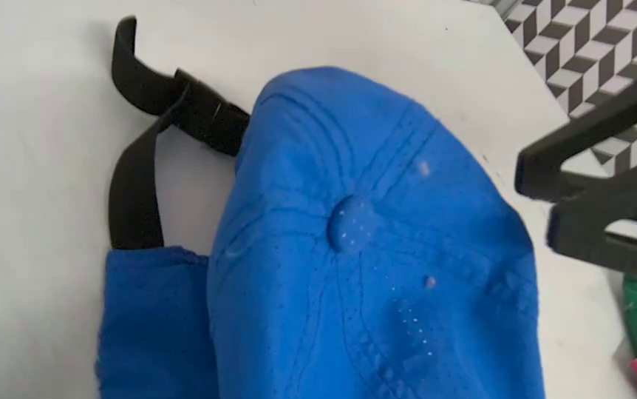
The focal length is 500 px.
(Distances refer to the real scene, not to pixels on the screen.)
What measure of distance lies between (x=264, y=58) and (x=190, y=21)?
53 millimetres

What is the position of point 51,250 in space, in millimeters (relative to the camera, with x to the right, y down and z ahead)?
(-104, 19, 184)

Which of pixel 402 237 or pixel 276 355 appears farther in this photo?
pixel 402 237

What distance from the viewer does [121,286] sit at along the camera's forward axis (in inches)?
7.27

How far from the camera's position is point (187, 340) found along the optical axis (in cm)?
18.2

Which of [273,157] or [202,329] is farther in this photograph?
[202,329]

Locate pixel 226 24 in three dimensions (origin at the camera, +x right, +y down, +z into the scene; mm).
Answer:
(-62, -104, 351)

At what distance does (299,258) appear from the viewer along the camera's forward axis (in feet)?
0.506

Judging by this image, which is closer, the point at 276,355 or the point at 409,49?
the point at 276,355

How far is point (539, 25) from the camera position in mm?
731

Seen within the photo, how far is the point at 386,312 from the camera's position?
180 millimetres

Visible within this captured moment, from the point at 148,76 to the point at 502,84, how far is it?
475 mm

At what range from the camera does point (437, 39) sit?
57.3cm

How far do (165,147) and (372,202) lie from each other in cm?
11.7

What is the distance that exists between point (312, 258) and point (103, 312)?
8.7cm

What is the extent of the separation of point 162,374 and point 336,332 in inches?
2.57

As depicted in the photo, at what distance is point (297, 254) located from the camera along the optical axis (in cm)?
15.4

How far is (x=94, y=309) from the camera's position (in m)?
0.180

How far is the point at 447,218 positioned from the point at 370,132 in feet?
0.148

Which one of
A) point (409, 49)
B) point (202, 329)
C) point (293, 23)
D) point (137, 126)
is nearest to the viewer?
point (202, 329)

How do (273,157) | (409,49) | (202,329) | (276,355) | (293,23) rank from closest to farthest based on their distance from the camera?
1. (276,355)
2. (273,157)
3. (202,329)
4. (293,23)
5. (409,49)

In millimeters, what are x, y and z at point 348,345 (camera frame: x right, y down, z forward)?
(10, 47, 167)

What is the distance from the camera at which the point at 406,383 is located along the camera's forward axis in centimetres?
17.3
